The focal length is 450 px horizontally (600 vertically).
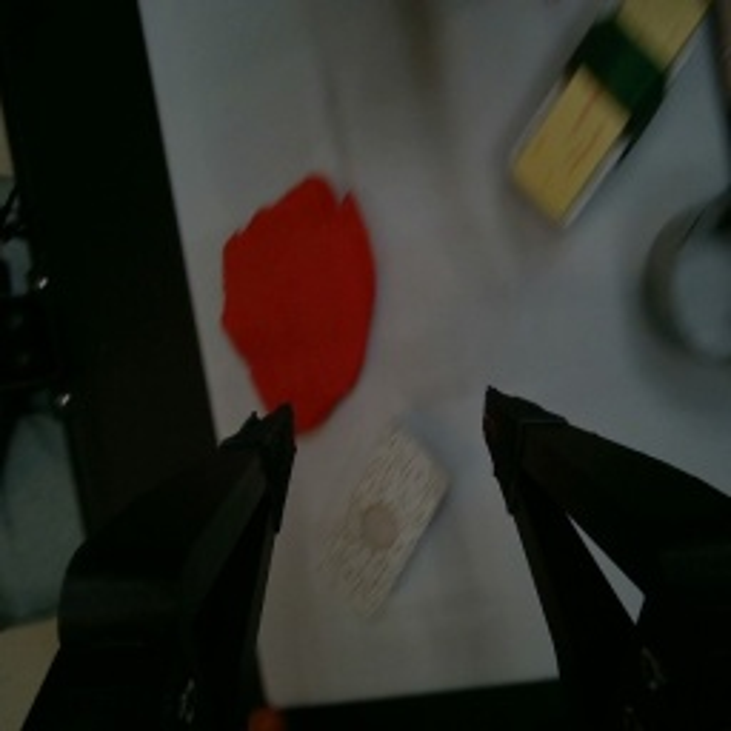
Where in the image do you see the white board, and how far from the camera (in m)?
(458, 172), 0.244 m

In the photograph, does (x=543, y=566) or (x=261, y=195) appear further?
(x=261, y=195)

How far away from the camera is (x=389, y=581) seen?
24.3cm

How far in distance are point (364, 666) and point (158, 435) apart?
0.165 meters

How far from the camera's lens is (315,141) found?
25.6cm

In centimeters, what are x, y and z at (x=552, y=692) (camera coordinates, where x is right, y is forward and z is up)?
(9.8, 23.1, -12.7)

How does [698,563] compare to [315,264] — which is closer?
[698,563]

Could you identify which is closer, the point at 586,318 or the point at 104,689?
the point at 104,689

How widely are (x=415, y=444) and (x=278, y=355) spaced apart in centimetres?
8.4

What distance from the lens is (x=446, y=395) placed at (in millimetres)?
242

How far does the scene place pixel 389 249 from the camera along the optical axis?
248 mm

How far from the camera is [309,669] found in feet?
0.818

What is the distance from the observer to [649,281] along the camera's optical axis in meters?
0.232

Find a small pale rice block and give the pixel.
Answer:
(381,515)

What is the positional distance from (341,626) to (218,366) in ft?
0.433

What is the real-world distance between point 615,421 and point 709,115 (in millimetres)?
128

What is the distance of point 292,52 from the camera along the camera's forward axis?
259 millimetres

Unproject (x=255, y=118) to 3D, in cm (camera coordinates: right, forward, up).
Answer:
(-6.4, 26.2, 10.9)

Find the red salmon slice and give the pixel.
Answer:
(298, 292)

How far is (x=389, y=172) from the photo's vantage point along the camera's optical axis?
24.9cm
